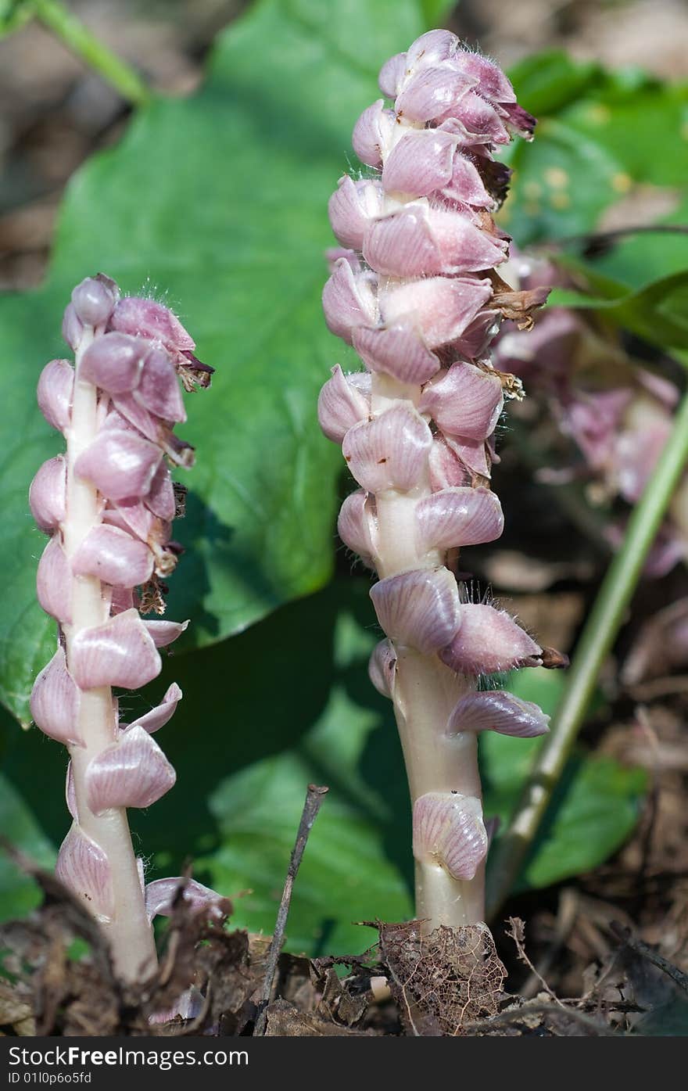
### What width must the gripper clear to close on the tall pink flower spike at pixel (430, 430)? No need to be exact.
2 cm.

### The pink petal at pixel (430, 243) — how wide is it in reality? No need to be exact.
1 cm.

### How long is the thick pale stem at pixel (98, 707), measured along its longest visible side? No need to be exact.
9 cm.

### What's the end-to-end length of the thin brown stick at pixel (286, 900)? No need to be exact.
4 cm.

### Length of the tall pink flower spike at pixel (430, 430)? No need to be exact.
12 cm.

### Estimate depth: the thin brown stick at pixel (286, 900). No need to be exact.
23 cm.

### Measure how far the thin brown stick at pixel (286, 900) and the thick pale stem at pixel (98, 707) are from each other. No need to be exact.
4 cm.

